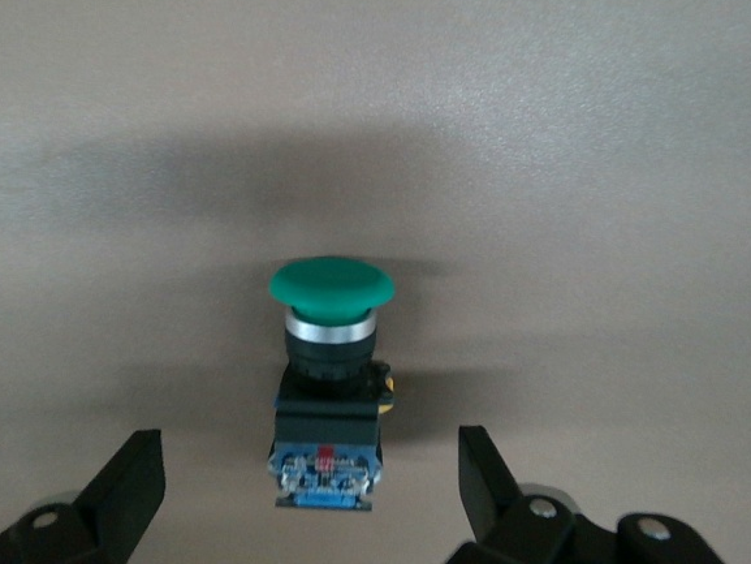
Query: how far the green cap from gripper fingers
(in inches) A rough figure will do. Digits only.
Result: 2
